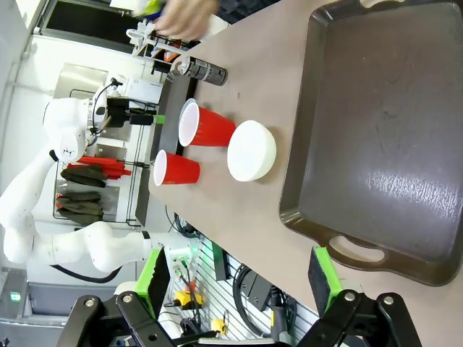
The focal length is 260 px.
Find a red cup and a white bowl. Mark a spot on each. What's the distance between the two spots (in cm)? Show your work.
Red cup: pixel (172, 169), depth ≈ 67.0 cm
White bowl: pixel (251, 155), depth ≈ 45.2 cm
Gap in the image plane ≈ 18.8 cm
Depth gap = 67.0 - 45.2 = 21.8 cm
Distance = √(gap in the image plane² + depth gap²) = √(18.8² + 21.8²) = 28.8 cm
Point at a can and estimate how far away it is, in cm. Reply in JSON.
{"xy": [193, 68], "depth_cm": 59.9}
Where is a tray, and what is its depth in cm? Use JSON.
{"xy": [373, 178], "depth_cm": 30.8}
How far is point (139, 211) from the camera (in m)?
4.248
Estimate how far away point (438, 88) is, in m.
0.233
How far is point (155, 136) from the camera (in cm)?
105.0
